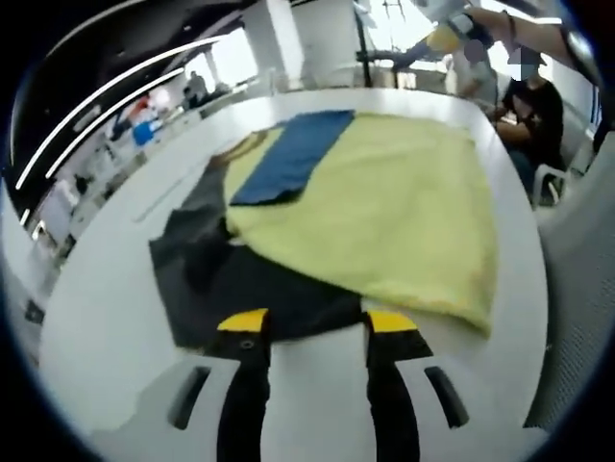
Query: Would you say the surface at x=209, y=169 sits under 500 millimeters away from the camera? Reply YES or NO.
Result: YES.
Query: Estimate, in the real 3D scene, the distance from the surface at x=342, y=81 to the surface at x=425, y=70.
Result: Somewhere around 2810 millimeters.
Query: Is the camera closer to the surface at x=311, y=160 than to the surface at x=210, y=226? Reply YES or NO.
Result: NO.
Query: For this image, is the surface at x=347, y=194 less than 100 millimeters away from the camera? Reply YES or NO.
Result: NO.
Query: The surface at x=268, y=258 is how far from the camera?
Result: The surface at x=268, y=258 sits about 162 millimeters away.
